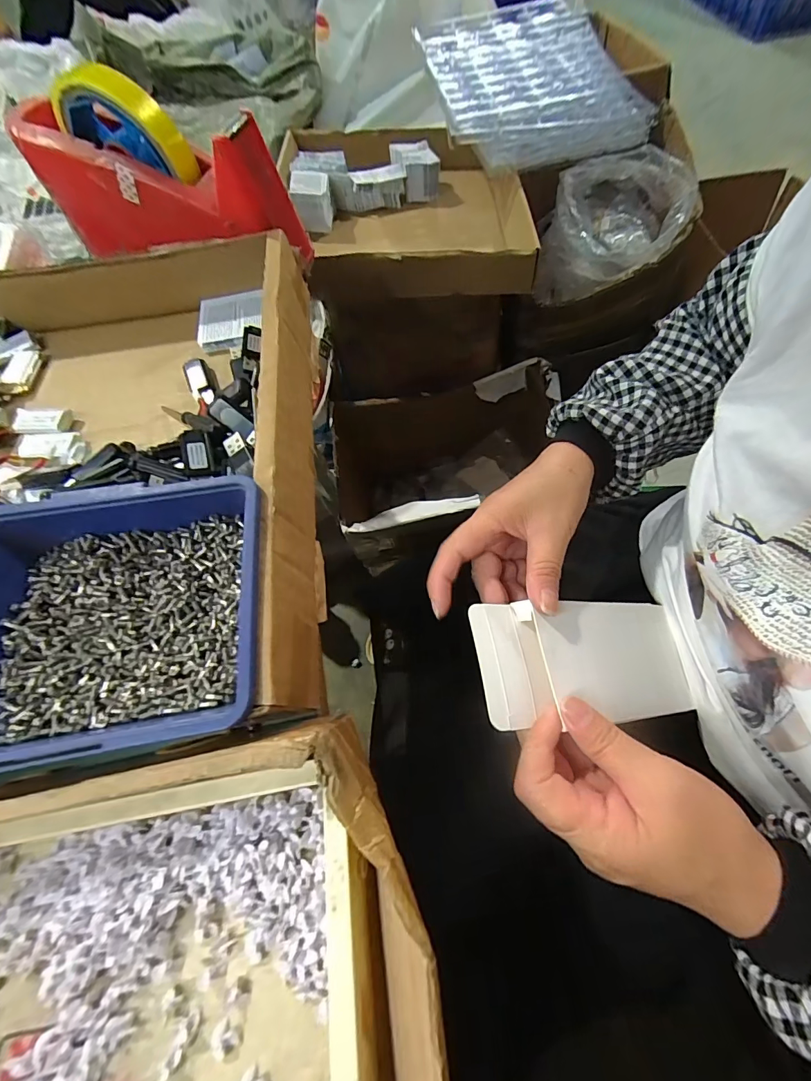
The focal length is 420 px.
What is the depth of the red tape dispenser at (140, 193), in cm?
32.6
